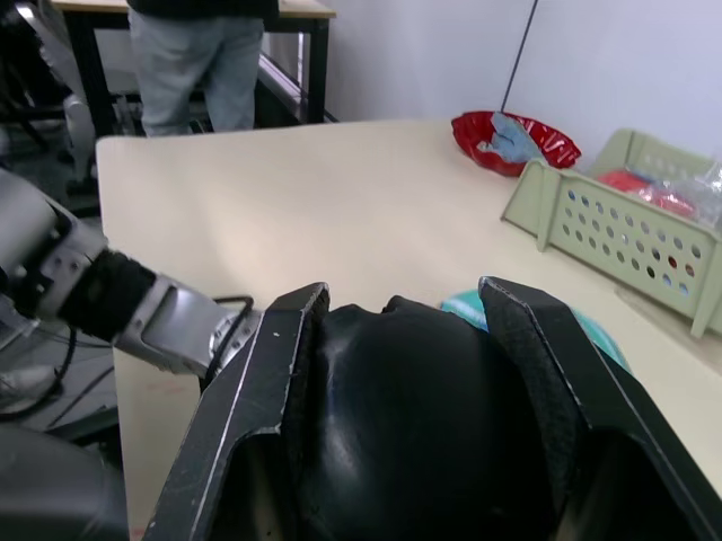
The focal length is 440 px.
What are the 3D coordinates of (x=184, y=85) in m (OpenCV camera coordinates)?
(-0.504, -0.512, 1.245)

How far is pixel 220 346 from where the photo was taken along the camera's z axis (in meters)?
0.316

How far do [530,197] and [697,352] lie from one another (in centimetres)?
26.3

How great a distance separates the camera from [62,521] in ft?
1.418

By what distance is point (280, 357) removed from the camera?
7.1 centimetres

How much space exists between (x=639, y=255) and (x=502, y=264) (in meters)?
0.156

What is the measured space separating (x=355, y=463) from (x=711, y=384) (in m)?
0.524

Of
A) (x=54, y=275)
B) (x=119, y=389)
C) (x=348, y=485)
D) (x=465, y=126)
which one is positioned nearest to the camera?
(x=348, y=485)

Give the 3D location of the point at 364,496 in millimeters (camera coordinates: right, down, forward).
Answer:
(1, 34, 64)

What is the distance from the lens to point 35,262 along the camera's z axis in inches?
10.91

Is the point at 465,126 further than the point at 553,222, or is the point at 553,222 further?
the point at 465,126

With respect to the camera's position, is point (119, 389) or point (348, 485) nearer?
point (348, 485)

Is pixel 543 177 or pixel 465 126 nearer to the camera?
pixel 543 177

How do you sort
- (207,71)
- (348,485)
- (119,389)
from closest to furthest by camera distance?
(348,485) → (119,389) → (207,71)

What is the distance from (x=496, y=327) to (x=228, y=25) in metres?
1.324

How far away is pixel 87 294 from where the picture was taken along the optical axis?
29.1 cm

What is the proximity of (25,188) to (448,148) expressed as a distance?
692 millimetres

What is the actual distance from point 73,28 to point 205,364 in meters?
1.349

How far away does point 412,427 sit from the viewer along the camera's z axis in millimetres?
69

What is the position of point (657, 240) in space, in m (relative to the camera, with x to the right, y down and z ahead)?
(0.339, -0.027, 0.493)

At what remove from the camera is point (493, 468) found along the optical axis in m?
0.067

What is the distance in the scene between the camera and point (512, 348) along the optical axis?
3.31 inches

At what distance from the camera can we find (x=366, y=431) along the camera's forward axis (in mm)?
68
